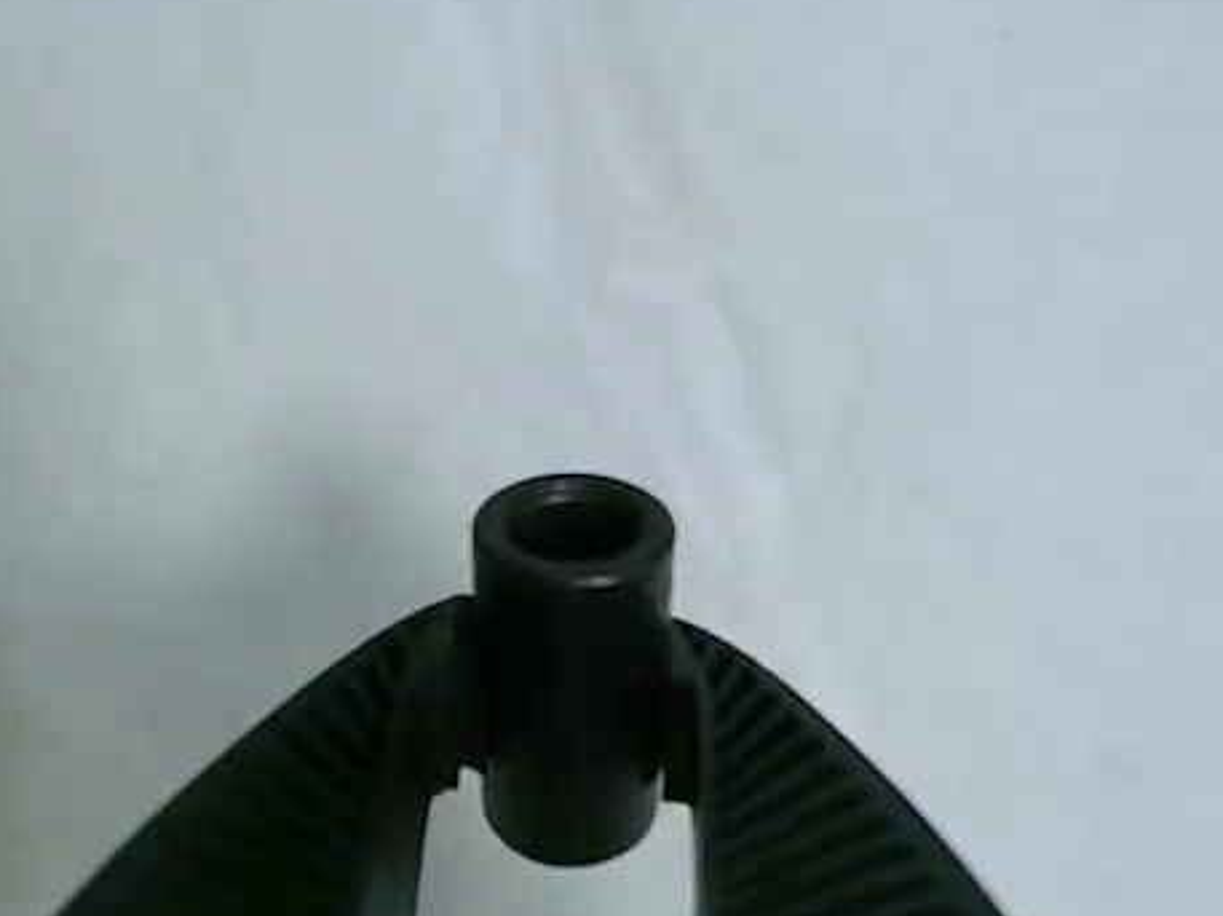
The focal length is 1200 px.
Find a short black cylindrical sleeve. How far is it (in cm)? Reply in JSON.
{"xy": [574, 638], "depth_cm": 11.4}
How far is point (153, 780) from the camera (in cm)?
17.0
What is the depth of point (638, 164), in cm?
17.7
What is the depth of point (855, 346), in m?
0.17
